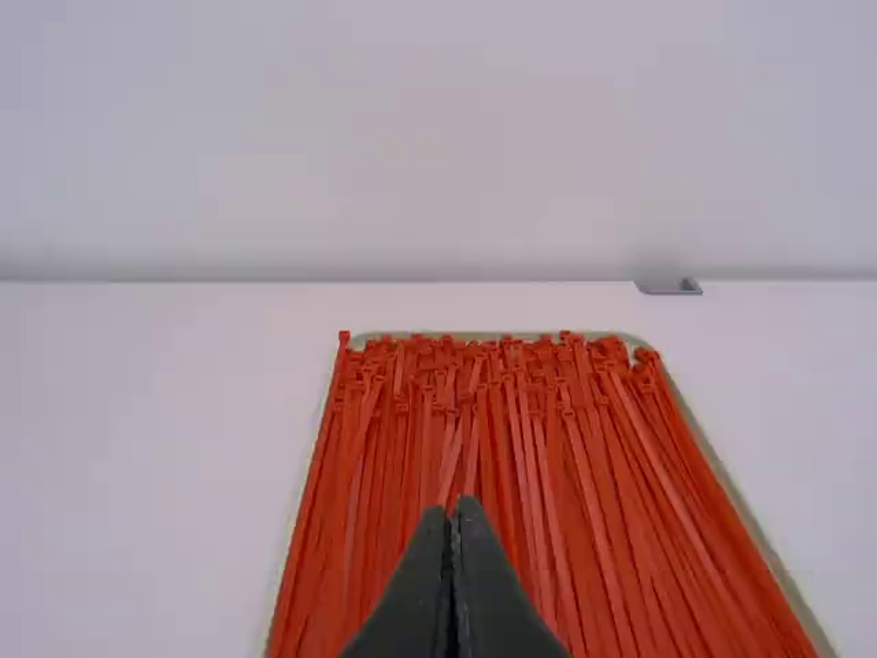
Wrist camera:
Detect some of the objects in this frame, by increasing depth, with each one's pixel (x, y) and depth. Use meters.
red cable tie: [567, 606]; 0.260 m
red cable tie: [544, 598]; 0.262 m
red cable tie: [525, 510]; 0.307 m
red cable tie: [504, 477]; 0.324 m
red cable tie: [585, 477]; 0.327 m
red cable tie: [448, 468]; 0.330 m
red cable tie: [487, 468]; 0.331 m
red cable tie: [473, 458]; 0.337 m
red cable tie: [426, 422]; 0.361 m

